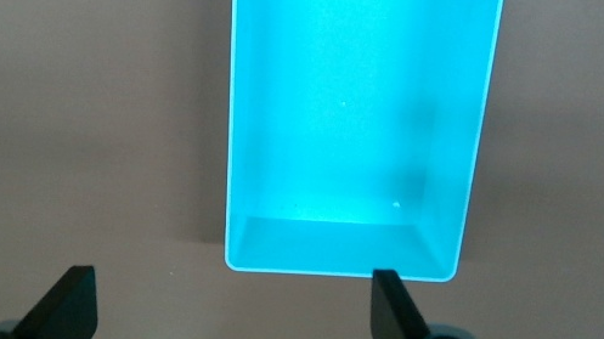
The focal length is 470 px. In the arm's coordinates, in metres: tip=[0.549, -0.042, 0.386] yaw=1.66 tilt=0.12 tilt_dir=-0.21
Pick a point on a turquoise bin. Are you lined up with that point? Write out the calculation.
Turquoise bin: at (361, 52)
Going straight down, the gripper lands at: (267, 84)
Offset right in the picture ≈ 0.107 m
Offset up in the picture ≈ 0.037 m
Picture right, in the arm's axes = (cos(yaw), sin(yaw)) = (cos(1.66), sin(1.66)) = (-0.089, 0.996)
Picture up, in the arm's axes = (-sin(yaw), cos(yaw)) = (-0.996, -0.089)
Move = offset right × picture right + offset up × picture up = 0.107 × (-0.089, 0.996) + 0.037 × (-0.996, -0.089) = (-0.046, 0.103) m
Goal = tip + move = (0.549, -0.042) + (-0.046, 0.103) = (0.503, 0.061) m
Length of the move = √((-0.046)² + 0.103²) = 0.113 m
Lined up (within 0.02 m)? 0.113 ≥ 0.02, so no
